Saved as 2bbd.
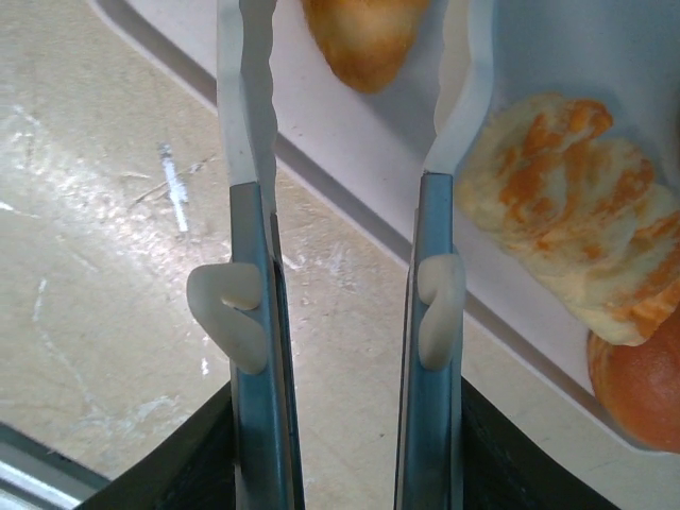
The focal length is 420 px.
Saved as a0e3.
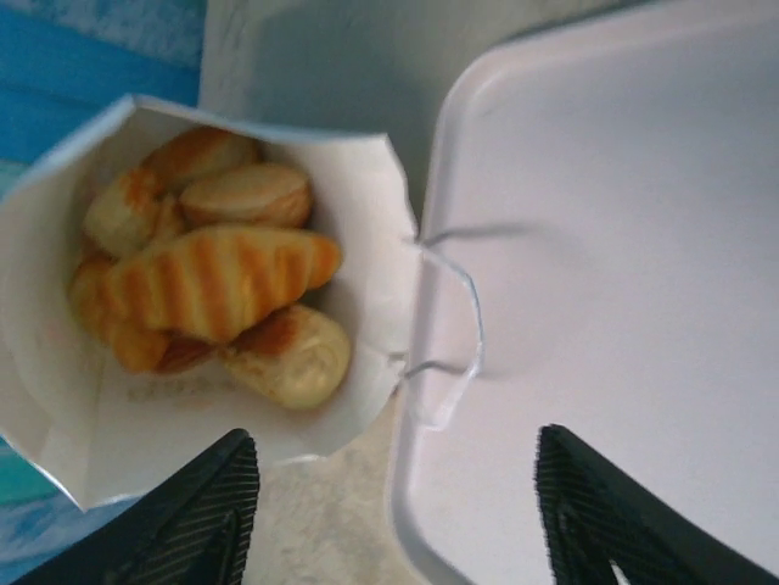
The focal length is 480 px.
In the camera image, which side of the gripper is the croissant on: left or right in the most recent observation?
left
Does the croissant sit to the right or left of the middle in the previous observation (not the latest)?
right
